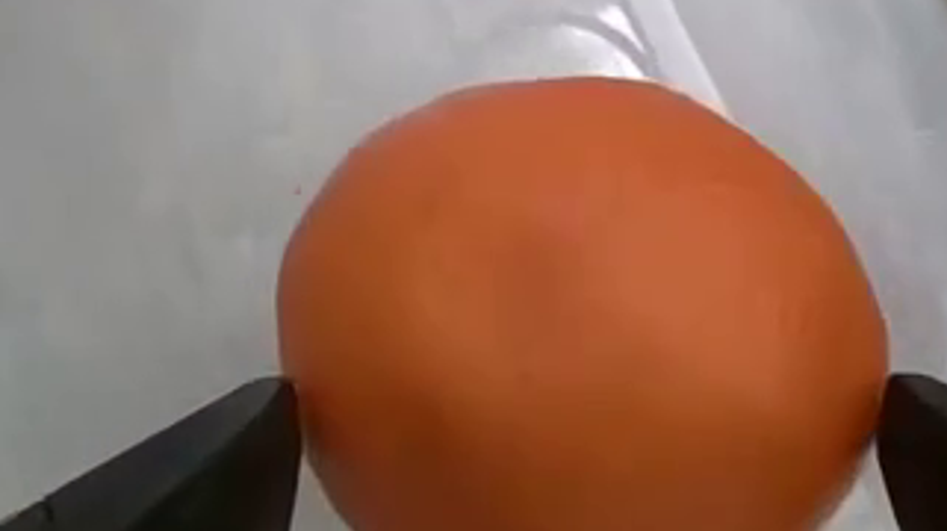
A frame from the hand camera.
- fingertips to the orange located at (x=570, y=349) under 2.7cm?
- Yes.
